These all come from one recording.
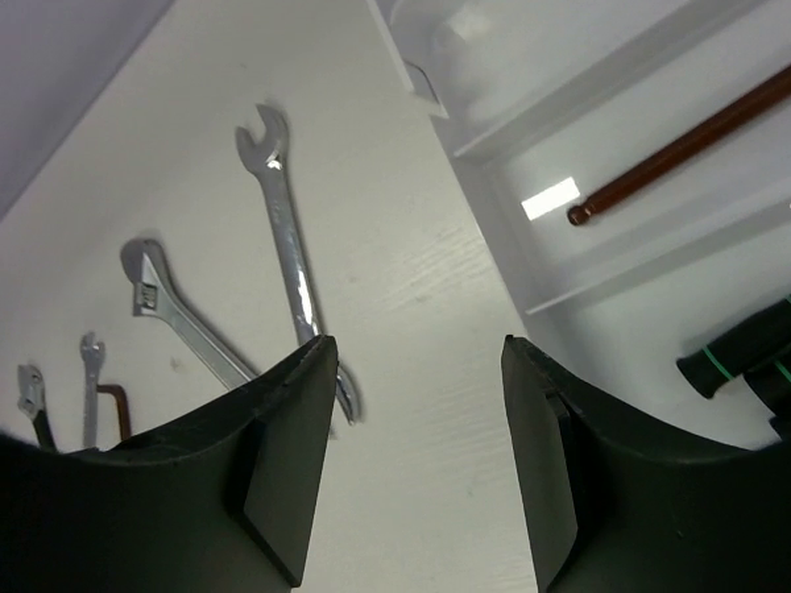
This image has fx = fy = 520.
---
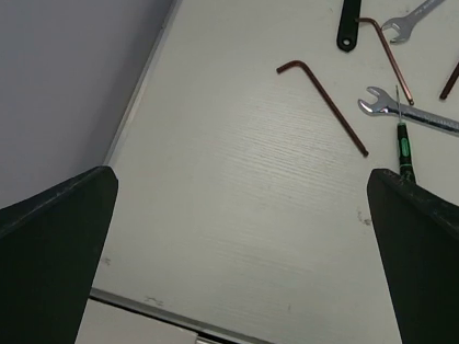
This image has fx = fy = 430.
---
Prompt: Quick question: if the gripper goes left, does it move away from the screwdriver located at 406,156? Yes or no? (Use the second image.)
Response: yes

